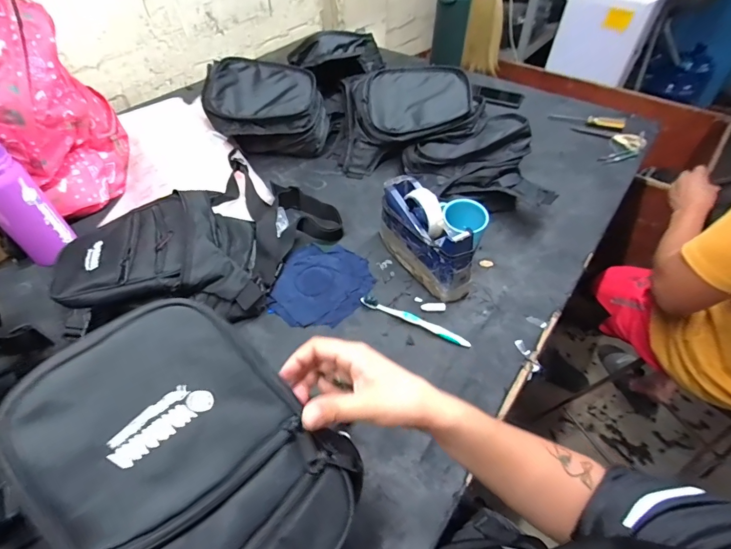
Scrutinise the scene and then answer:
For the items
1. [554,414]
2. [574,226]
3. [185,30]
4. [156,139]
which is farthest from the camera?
[554,414]

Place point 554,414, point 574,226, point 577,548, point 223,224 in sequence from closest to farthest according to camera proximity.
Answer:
point 577,548 → point 223,224 → point 574,226 → point 554,414

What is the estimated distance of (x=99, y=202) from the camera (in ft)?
2.522

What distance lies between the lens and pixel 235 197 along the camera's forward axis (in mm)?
746

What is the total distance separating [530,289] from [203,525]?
57.5 cm

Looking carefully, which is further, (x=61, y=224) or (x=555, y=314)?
(x=61, y=224)

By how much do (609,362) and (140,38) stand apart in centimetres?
184.4

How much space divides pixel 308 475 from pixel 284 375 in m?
0.085

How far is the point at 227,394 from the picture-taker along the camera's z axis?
0.268 meters

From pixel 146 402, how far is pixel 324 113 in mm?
801

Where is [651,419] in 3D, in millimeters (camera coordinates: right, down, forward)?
(981, 499, 1325)

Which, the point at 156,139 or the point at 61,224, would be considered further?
the point at 156,139

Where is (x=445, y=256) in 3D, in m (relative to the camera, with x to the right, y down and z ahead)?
(0.120, -0.027, 0.578)

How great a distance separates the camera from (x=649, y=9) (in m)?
1.386

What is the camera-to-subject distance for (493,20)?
161.6cm

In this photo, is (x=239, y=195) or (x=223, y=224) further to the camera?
(x=239, y=195)

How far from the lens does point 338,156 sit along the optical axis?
91.2cm

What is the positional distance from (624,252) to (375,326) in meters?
1.034

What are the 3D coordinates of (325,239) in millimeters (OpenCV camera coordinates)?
(-75, -65, 723)

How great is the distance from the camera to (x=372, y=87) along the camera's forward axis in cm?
86.0

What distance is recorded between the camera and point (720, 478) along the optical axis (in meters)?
1.270

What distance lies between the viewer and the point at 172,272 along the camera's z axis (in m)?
0.556

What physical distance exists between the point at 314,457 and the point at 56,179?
74.3cm
